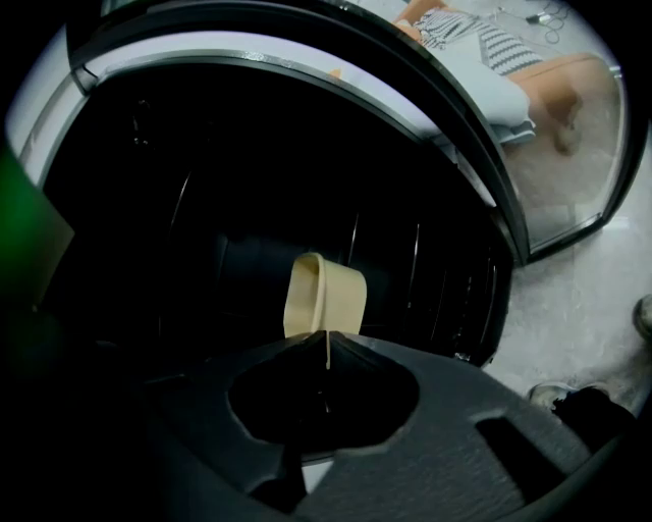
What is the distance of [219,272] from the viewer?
32.0 centimetres

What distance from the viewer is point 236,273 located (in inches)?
13.06

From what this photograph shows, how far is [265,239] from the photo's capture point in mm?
348

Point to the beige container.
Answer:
(326, 295)
